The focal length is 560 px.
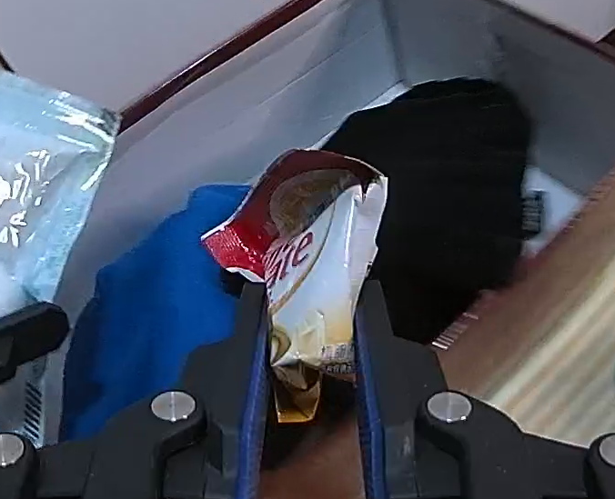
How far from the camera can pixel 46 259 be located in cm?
16.4

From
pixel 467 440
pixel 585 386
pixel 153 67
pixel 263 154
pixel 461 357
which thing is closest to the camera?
pixel 467 440

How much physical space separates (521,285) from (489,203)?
2.8 centimetres

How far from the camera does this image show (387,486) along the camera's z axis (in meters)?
0.072

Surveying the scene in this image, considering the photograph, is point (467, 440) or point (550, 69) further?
point (550, 69)

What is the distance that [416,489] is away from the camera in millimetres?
72

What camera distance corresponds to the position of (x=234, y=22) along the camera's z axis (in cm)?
26.8

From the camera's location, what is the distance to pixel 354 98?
34.7 cm

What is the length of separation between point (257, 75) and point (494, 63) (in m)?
0.126

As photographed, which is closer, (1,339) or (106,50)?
(1,339)

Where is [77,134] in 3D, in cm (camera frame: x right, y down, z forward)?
(-7.5, -3.6, 17.0)

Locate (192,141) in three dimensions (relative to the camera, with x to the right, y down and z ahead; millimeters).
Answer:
(-62, -57, 294)

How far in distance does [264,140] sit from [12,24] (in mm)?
162

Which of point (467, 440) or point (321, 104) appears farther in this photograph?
point (321, 104)

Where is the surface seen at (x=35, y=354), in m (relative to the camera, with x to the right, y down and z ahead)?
(-0.083, 0.035, 0.158)

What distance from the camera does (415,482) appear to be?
73 millimetres

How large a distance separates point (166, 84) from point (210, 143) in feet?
0.160

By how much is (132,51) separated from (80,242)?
0.347 ft

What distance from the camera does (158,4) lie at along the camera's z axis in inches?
9.40

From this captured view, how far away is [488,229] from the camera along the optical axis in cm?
16.0

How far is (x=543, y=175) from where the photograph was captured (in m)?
0.282

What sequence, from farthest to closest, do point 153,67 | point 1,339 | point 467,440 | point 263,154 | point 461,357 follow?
point 263,154, point 153,67, point 461,357, point 1,339, point 467,440

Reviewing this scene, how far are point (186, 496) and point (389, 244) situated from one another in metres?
0.109
